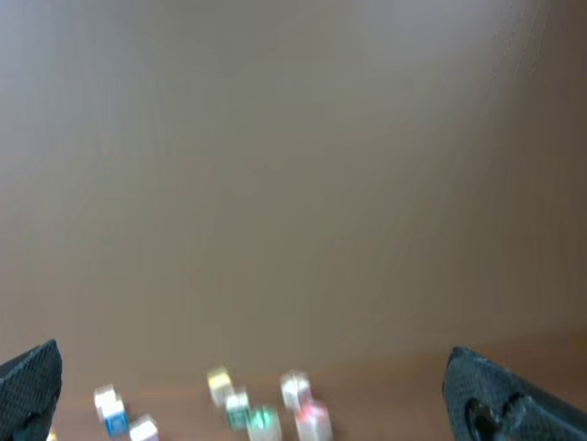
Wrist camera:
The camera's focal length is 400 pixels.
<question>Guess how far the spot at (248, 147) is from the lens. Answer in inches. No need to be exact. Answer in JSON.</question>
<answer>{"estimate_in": 24}</answer>
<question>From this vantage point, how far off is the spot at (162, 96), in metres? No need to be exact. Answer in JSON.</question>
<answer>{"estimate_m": 0.60}</answer>
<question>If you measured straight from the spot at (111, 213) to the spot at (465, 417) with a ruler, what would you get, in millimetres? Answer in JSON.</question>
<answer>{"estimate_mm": 637}</answer>
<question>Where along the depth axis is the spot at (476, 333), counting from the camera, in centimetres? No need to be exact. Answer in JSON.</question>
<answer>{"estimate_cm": 64}</answer>
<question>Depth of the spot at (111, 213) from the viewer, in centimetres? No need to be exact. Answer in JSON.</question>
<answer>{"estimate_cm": 63}</answer>
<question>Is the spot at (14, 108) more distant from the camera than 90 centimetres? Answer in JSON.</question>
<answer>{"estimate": false}</answer>
